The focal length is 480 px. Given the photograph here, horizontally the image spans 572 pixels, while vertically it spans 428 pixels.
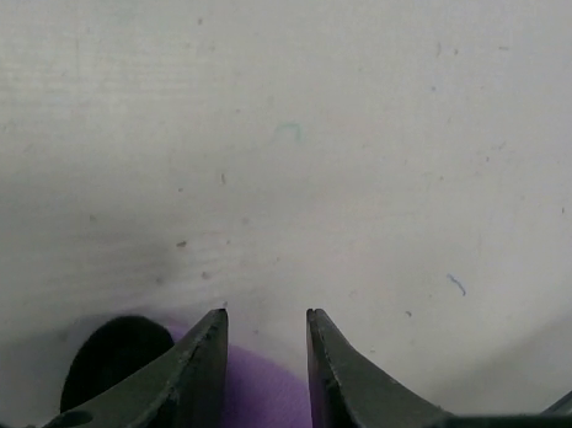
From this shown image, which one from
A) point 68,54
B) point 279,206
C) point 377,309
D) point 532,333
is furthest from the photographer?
point 532,333

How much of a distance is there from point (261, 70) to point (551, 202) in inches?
10.18

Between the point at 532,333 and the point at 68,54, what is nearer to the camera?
the point at 68,54

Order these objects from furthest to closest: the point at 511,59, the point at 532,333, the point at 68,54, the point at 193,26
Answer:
1. the point at 532,333
2. the point at 511,59
3. the point at 193,26
4. the point at 68,54

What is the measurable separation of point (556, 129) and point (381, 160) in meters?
0.180

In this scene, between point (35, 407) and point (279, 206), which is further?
point (279, 206)

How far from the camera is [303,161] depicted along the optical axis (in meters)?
0.208

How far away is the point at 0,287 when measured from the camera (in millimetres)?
145

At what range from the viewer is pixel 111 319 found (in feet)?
0.543

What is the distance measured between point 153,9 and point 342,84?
3.47 inches

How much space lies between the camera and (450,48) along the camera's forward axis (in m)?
0.259

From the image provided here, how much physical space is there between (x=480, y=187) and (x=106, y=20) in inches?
8.83

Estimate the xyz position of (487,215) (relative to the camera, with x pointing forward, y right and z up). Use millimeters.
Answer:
(296, 126, -1)

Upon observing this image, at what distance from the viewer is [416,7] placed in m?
0.240

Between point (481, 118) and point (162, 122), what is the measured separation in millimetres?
195

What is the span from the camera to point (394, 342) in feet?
0.839

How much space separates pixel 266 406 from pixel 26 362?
84 mm

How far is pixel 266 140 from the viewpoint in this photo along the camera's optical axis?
0.642 feet

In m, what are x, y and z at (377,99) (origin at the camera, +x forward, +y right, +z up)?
(0.230, 0.043, 0.054)

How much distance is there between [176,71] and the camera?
17.1 cm

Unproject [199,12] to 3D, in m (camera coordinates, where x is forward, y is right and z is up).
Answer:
(0.174, -0.031, 0.072)

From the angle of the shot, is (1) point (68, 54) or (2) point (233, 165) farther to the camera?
(2) point (233, 165)

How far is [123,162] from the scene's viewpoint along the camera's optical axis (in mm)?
163
